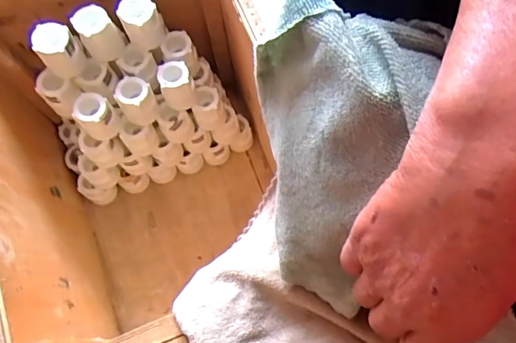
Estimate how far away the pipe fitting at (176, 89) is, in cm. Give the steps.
Endpoints: (169, 61), (183, 111)
Actual size ≈ 6.1 cm
Size in the image = √((183 − 169)² + (111 − 61)²) = 52 px
Focal length ≈ 440 px
Depth = focal length × actual size / size in the image = 440 × 6.1 / 52 = 51.6 cm
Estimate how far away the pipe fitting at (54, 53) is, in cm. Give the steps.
Endpoints: (37, 23), (79, 74)
Actual size ≈ 7.3 cm
Size in the image = √((79 − 37)² + (74 − 23)²) = 66 px
Depth = focal length × actual size / size in the image = 440 × 7.3 / 66 = 48.7 cm
